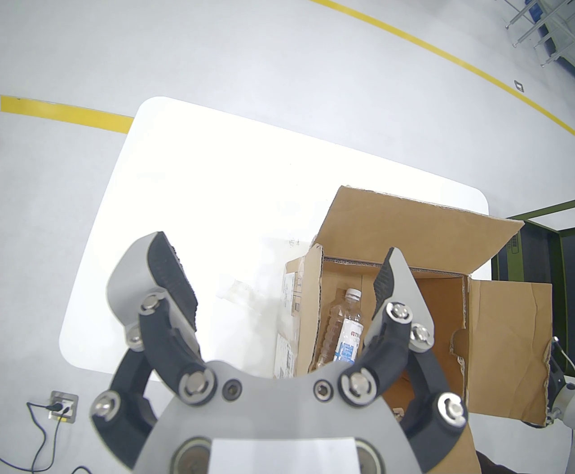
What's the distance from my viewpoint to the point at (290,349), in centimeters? Close to 31.1cm.
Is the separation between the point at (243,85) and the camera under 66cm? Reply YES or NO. NO
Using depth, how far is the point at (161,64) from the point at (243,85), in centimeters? 47.9cm or so.
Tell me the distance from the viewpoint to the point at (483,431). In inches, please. That's 35.5in.
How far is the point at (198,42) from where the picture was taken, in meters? About 1.243m from the camera.
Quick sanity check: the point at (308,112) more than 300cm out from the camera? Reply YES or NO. NO
